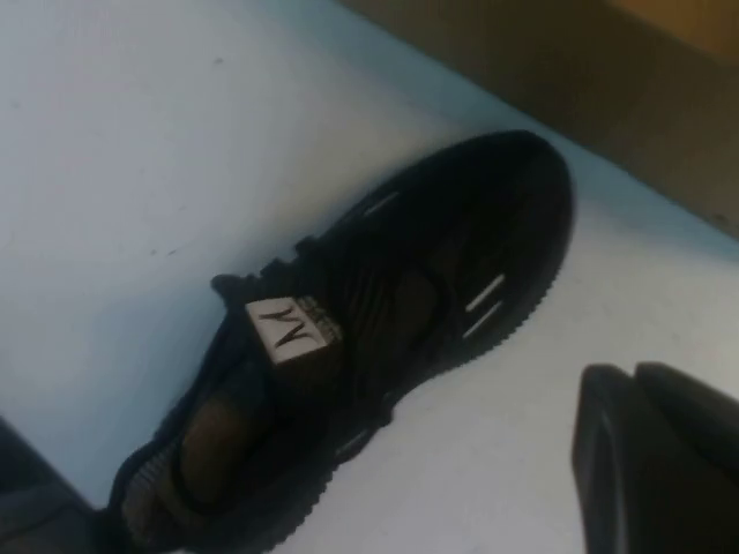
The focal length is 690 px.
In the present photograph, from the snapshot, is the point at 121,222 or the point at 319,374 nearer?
the point at 319,374

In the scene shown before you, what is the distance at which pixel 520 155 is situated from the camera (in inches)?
13.12

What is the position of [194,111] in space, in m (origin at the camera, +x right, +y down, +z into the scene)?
(-0.094, -0.099, 0.400)

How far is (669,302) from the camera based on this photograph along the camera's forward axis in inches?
13.43

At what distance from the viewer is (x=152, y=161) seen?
394mm

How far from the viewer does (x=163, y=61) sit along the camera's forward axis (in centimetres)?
41.1

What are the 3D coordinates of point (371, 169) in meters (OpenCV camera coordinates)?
(0.006, -0.063, 0.377)

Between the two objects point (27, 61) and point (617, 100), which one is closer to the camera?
point (617, 100)

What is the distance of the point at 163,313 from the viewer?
0.373 metres

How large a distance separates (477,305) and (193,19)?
0.249 m

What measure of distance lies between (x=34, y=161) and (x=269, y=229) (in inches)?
5.85

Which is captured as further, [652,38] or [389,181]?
[389,181]

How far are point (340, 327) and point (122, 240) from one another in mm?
159

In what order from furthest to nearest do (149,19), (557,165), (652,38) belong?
(149,19) → (557,165) → (652,38)

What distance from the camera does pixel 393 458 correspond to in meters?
0.339

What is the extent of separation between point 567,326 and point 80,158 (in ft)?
0.933

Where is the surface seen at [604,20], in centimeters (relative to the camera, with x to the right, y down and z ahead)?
(9.5, -10.3, 27.1)

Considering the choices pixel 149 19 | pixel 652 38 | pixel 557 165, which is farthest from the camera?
pixel 149 19

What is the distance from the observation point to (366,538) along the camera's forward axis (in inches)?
13.08

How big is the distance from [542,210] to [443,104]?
94 millimetres

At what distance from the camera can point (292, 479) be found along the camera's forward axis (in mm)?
275

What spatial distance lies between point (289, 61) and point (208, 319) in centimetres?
15.5

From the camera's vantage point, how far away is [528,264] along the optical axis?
1.059 ft
